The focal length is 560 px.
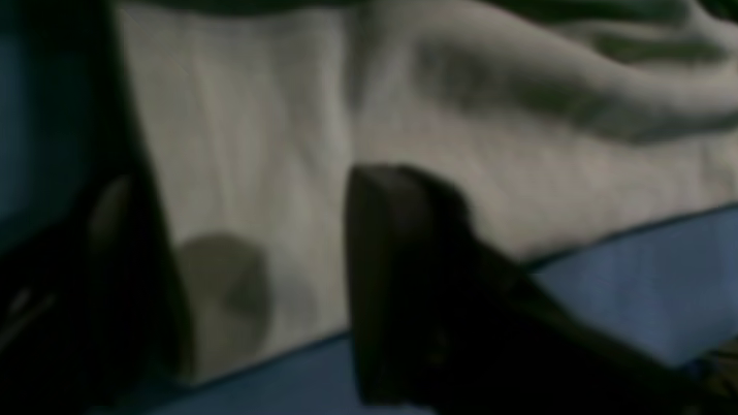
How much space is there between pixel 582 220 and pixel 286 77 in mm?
126

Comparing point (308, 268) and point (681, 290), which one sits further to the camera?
point (681, 290)

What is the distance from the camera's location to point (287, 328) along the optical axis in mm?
134

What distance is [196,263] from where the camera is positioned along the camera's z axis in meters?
0.117

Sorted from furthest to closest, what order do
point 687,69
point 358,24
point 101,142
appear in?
point 687,69 → point 358,24 → point 101,142

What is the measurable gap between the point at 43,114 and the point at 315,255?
7.0 cm

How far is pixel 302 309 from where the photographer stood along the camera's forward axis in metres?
0.137

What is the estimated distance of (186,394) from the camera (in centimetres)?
11.8

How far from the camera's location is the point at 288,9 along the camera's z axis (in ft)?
0.446

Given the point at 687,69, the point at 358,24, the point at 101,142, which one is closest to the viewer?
the point at 101,142

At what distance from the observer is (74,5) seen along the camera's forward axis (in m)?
0.103

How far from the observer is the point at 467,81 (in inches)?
6.80

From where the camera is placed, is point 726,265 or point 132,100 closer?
point 132,100

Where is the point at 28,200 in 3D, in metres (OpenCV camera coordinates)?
(-0.063, -0.002, 0.096)

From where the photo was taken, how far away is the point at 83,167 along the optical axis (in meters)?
0.103

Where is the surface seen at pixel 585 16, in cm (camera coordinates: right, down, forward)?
(7.2, -6.4, 21.3)

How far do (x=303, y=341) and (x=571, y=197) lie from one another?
11.6cm

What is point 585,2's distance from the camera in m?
0.209

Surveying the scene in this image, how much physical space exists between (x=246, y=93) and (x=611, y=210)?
6.02 inches

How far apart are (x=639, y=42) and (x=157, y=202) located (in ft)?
0.653

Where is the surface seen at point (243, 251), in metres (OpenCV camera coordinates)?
(-0.029, 0.010, 0.126)

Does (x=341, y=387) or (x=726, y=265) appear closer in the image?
(x=341, y=387)
